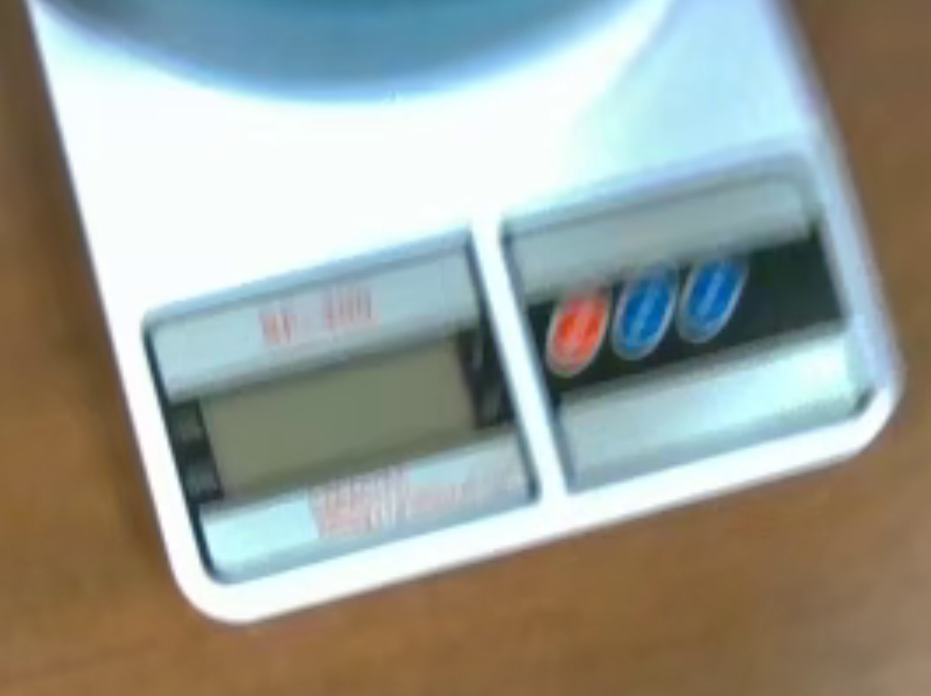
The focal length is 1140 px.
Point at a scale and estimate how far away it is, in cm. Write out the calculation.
Position in the image: (495, 306)
Endpoints: (107, 314), (831, 133)
Apparent size = sqrt((831 - 107)^2 + (314 - 133)^2) = 746 px
Actual size: about 15.5 cm
Distance from the camera = focal length * actual size / apparent size = 1140 * 15.5 / 746 = 23.7 cm
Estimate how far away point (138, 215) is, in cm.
22.8
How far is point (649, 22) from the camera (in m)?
0.24
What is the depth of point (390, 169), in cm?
23.1
